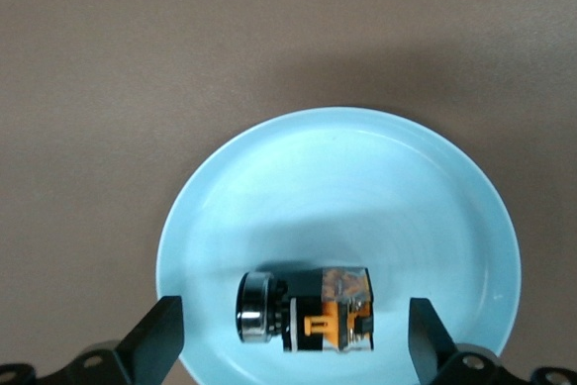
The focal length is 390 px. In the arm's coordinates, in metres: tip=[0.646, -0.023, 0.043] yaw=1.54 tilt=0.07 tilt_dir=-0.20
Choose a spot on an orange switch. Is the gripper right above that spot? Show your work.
Orange switch: at (308, 313)
Spot straight below the gripper: (298, 298)
Offset right in the picture ≈ 0.005 m
Offset up in the picture ≈ -0.007 m
Picture right, in the arm's axes = (cos(yaw), sin(yaw)) = (cos(1.54), sin(1.54)) = (0.031, 1.000)
Picture up, in the arm's axes = (-sin(yaw), cos(yaw)) = (-1.000, 0.031)
Move = offset right · picture right + offset up · picture up = 0.005 · (0.031, 1.000) + (-0.007) · (-1.000, 0.031) = (0.007, 0.005) m
New position = tip + move = (0.646, -0.023) + (0.007, 0.005) = (0.653, -0.018) m
Distance to move = √(0.007² + 0.005²) = 0.009 m
Lined up (within 0.02 m)? 0.009 < 0.02, so yes
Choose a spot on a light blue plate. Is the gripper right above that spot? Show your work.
Light blue plate: at (336, 180)
Spot straight below the gripper: (298, 298)
Offset right in the picture ≈ 0.019 m
Offset up in the picture ≈ 0.053 m
Picture right, in the arm's axes = (cos(yaw), sin(yaw)) = (cos(1.54), sin(1.54)) = (0.031, 1.000)
Picture up, in the arm's axes = (-sin(yaw), cos(yaw)) = (-1.000, 0.031)
Move = offset right · picture right + offset up · picture up = 0.019 · (0.031, 1.000) + 0.053 · (-1.000, 0.031) = (-0.052, 0.021) m
New position = tip + move = (0.646, -0.023) + (-0.052, 0.021) = (0.594, -0.002) m
Distance to move = √((-0.052)² + 0.021²) = 0.056 m
Lined up (within 0.02 m)? 0.056 ≥ 0.02, so no
